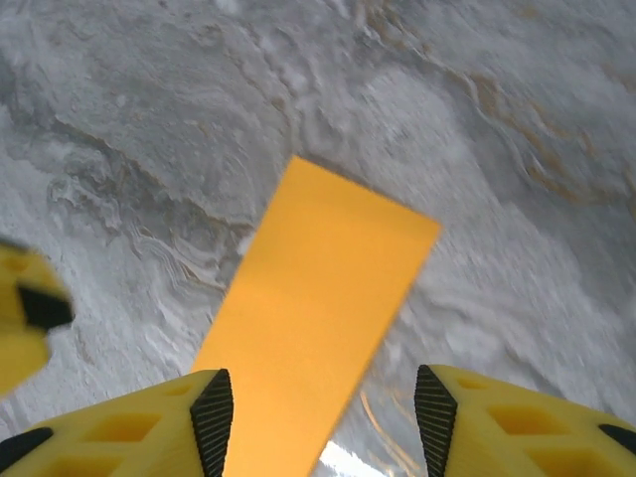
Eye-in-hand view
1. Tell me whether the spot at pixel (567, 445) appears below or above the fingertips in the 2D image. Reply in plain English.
The spot at pixel (567, 445) appears below the fingertips in the 2D image.
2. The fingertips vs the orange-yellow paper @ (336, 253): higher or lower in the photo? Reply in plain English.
In the photo, the fingertips appear lower than the orange-yellow paper @ (336, 253).
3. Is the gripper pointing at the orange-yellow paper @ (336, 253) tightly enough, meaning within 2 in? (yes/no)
Yes
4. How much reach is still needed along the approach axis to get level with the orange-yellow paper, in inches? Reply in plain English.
Looking down the gripper's axis, the fingertips are behind the orange-yellow paper by 4.8 in.
